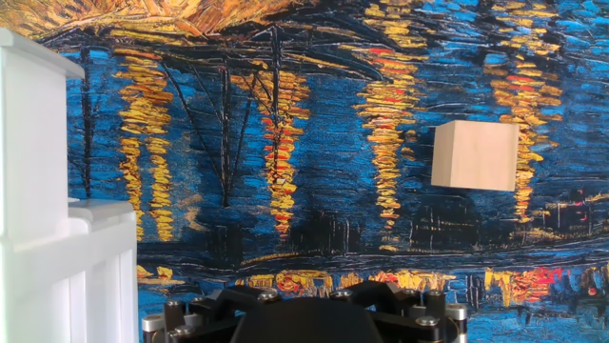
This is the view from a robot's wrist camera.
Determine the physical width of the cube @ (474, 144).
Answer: about 3.0 inches
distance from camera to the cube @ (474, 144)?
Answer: about 15.4 inches
